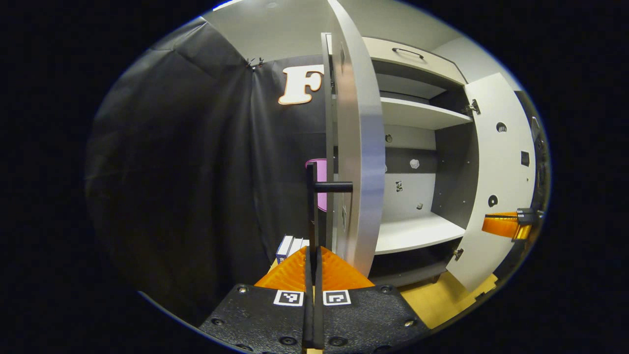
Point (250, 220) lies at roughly 28.7 cm from the camera.
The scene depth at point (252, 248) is 28.4 cm.
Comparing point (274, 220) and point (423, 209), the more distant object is point (274, 220).
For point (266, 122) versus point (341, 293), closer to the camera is point (341, 293).
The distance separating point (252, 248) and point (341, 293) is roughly 28.7 cm.
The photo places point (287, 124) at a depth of 28.0 cm.
